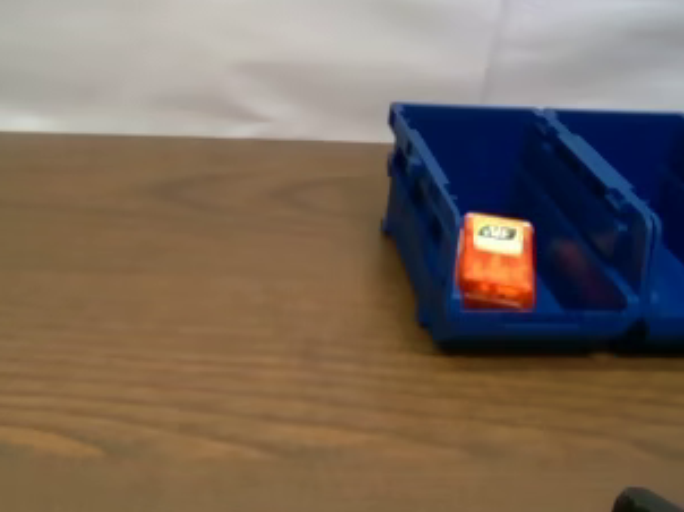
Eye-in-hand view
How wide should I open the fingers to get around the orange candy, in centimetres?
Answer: 3.9 centimeters
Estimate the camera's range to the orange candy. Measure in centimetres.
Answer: 39.4 centimeters
